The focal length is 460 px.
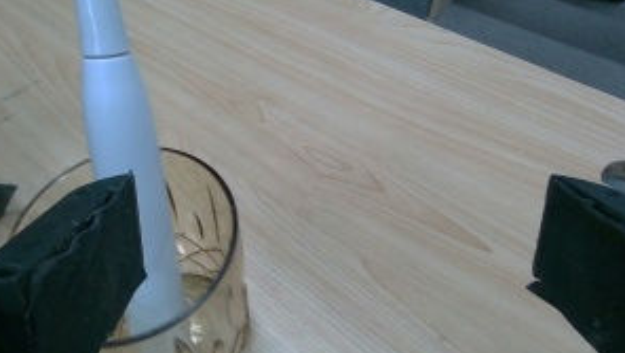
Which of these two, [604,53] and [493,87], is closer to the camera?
[493,87]

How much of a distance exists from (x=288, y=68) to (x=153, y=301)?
231 mm

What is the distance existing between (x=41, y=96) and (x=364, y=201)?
0.250 meters

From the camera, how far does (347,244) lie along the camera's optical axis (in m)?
0.267

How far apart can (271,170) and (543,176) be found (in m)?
0.178

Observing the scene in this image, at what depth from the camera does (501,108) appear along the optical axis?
0.341 metres

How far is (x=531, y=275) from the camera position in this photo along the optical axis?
0.850 feet

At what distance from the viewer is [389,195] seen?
0.289 meters

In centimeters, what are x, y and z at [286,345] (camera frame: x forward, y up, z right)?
(23.1, -8.4, -1.3)

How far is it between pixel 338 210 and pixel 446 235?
0.065 meters

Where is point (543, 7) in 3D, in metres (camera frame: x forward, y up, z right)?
(1.466, 0.540, 0.737)

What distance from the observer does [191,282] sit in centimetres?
24.2

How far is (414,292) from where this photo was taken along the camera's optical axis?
0.251 metres

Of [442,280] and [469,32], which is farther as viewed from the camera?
[469,32]

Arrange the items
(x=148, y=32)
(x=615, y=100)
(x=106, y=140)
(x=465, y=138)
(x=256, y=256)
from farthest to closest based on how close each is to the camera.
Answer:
1. (x=148, y=32)
2. (x=615, y=100)
3. (x=465, y=138)
4. (x=256, y=256)
5. (x=106, y=140)

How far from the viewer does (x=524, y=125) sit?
0.332 meters

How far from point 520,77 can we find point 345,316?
24.5 cm

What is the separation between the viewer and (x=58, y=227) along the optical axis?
0.070 metres

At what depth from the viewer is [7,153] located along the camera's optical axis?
298 mm

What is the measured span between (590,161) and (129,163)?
0.970ft

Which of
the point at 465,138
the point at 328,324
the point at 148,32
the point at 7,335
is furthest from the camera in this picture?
the point at 148,32

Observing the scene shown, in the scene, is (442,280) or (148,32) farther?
(148,32)

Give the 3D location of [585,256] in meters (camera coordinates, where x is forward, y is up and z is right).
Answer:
(0.079, -0.014, 0.046)
